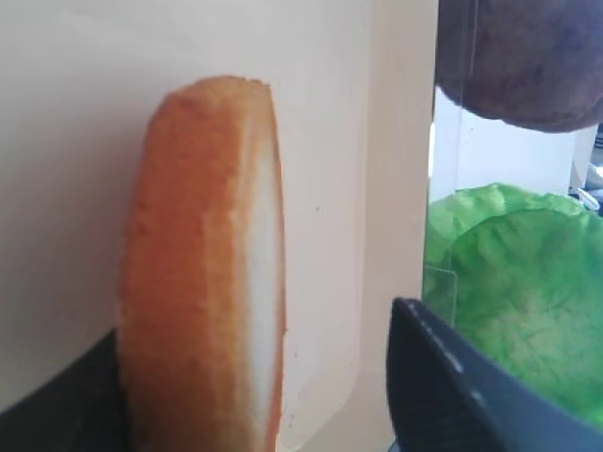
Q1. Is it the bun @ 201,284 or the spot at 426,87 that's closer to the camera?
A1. bun @ 201,284

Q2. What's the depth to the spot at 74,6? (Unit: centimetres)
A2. 11.5

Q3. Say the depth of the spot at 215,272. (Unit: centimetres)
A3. 8.0

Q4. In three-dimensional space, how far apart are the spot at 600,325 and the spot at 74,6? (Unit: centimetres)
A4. 24.4

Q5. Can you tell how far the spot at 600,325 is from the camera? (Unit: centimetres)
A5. 25.4

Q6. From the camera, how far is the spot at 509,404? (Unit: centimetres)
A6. 8.0

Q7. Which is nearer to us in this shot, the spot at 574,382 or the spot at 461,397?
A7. spot at 461,397

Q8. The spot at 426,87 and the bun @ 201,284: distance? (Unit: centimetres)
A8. 15.9

